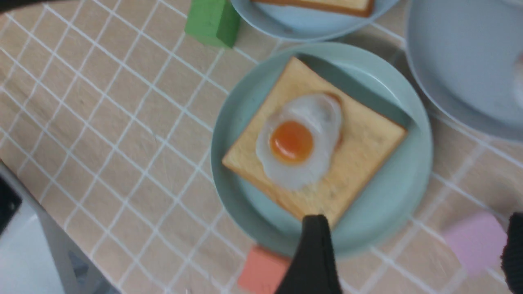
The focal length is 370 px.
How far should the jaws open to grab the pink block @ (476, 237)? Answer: Maybe 3.5 centimetres.
